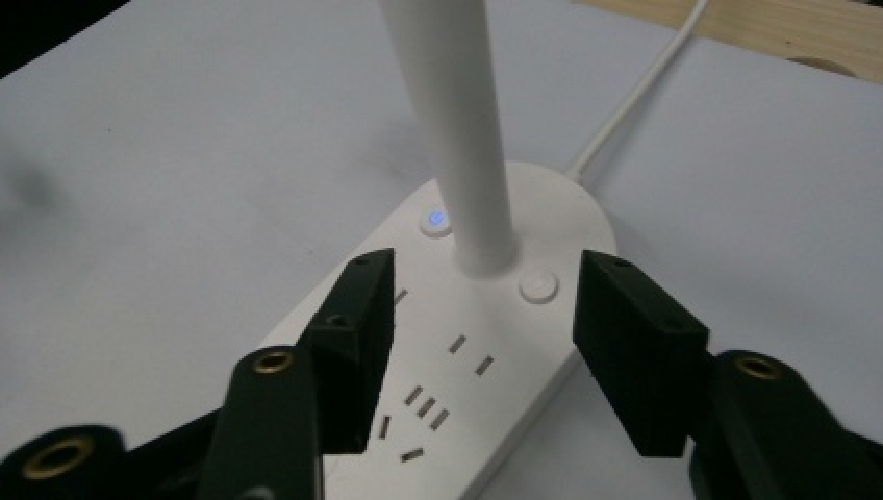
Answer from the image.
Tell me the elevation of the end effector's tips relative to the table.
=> Approx. 89 millimetres.
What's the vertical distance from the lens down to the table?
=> Approx. 188 millimetres.
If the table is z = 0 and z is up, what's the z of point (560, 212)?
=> Approx. 30 millimetres.
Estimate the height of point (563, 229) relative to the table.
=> Approx. 30 millimetres.
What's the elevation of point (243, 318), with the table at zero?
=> Approx. 0 millimetres.
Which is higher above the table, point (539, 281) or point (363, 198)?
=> Point (539, 281).
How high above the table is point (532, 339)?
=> Approx. 30 millimetres.
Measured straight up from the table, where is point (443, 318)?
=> Approx. 31 millimetres.
